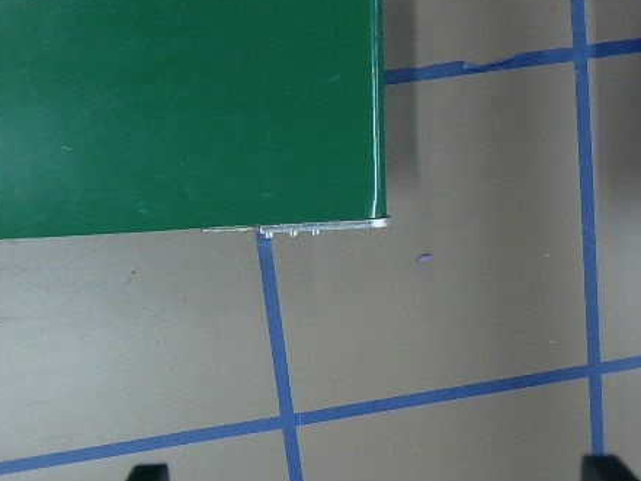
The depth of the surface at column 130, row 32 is 37 centimeters.
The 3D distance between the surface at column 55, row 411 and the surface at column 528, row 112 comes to 40 centimeters.
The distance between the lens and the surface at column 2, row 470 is 50 centimeters.
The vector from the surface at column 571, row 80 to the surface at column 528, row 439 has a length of 28 centimeters.
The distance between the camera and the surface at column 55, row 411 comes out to 49 centimeters.
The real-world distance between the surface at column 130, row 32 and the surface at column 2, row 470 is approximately 33 centimeters.
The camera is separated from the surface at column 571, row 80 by 47 centimeters.
